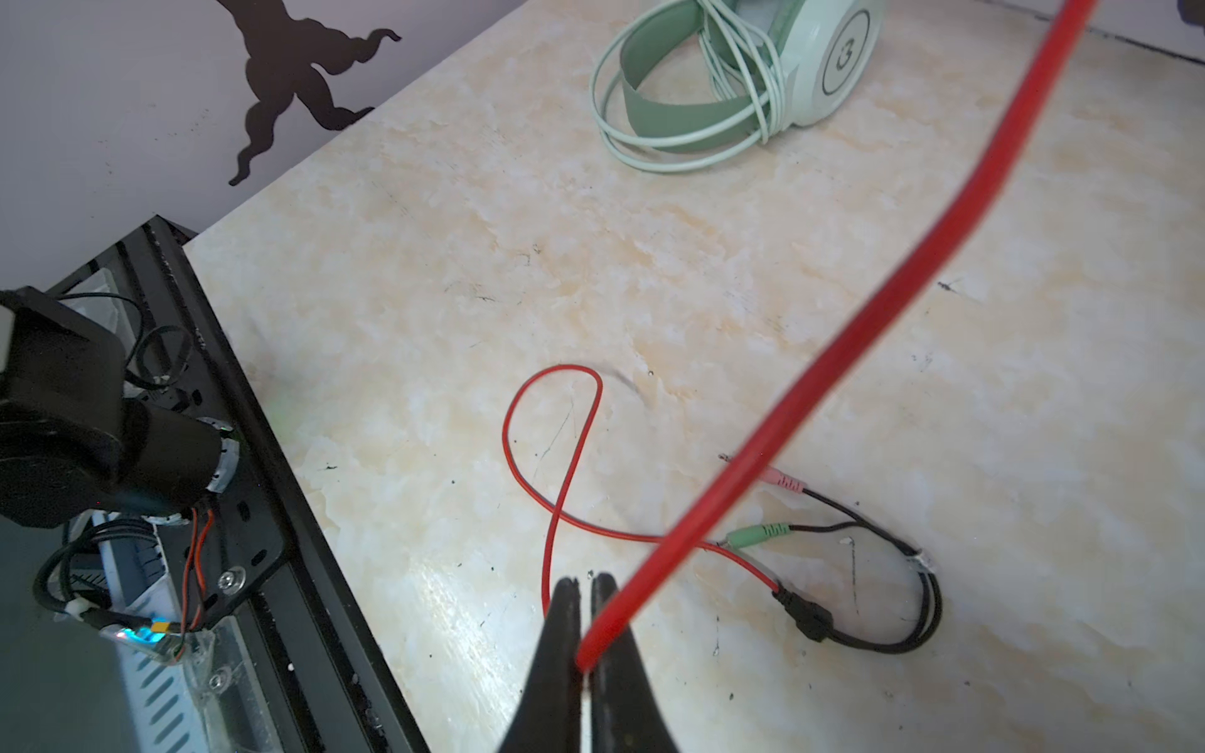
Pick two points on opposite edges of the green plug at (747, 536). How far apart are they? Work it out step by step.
Real size ≈ 3.6 cm
Edges: (726, 542), (788, 526)
Size in pixels = √((788 − 726)² + (542 − 526)²) = 64 px
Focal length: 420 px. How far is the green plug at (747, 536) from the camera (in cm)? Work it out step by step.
Distance = focal length × real size ÷ size in pixels = 420 × 3.6 ÷ 64 = 23.6 cm
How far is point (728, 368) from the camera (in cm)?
28.7
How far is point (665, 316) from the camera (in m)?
0.311
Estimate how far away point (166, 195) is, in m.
0.452
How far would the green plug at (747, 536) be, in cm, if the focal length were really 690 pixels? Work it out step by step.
Distance = focal length × real size ÷ size in pixels = 690 × 3.6 ÷ 64 = 38.8 cm
